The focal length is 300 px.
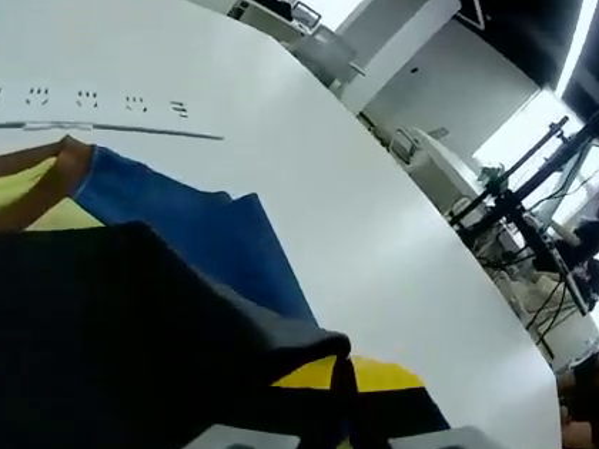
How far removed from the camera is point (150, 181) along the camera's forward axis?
16.3cm

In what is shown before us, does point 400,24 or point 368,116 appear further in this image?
point 368,116

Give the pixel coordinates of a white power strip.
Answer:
(54, 110)

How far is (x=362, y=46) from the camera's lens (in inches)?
138.89

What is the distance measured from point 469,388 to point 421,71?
16.624 ft

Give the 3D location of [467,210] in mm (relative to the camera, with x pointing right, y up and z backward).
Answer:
(939, 86, -1513)

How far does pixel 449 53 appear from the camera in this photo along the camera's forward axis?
3846 millimetres

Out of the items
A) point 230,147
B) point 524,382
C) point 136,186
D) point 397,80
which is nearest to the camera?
point 136,186

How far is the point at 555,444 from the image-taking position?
220 millimetres

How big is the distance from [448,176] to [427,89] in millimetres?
3216

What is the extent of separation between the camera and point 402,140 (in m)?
2.681

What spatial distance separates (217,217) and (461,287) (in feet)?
1.070

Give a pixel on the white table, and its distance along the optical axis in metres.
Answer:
(297, 138), 0.339 metres

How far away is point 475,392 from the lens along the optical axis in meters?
0.208

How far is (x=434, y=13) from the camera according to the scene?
3085 millimetres

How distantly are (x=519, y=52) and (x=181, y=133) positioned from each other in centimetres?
517.0

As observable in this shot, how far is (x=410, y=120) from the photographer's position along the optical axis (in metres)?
4.389

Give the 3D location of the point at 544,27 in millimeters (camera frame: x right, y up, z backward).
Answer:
(2851, 2488, -2136)

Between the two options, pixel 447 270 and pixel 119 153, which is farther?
pixel 447 270
